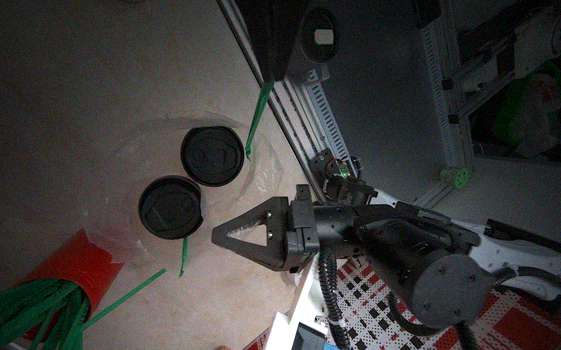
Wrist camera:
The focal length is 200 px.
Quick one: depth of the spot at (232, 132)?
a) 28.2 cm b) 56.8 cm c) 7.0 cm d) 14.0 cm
a
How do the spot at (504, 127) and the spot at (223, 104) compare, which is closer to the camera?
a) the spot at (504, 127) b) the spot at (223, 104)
b
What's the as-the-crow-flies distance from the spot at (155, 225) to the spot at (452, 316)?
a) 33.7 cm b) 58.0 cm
a
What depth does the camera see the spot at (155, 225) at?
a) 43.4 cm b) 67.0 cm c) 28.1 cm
c
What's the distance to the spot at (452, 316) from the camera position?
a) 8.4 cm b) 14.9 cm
b
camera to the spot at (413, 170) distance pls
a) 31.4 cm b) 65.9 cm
b
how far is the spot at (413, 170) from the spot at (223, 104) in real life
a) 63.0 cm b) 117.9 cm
a
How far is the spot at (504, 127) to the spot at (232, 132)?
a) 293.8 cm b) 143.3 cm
b
